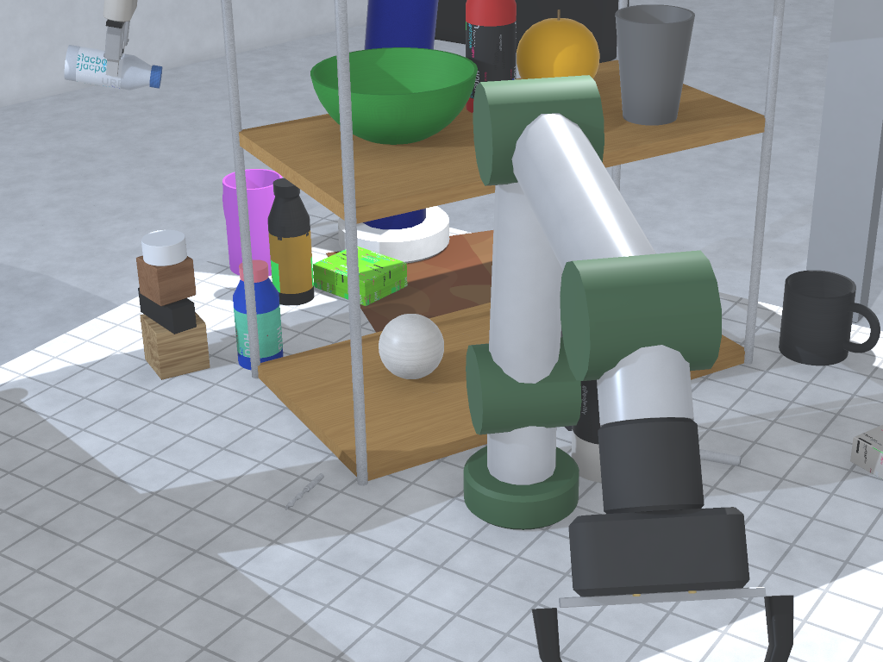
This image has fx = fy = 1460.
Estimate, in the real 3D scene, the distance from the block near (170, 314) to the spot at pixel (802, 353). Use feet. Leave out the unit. 2.2
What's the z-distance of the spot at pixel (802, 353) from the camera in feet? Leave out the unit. 5.0
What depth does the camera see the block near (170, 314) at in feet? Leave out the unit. 4.9
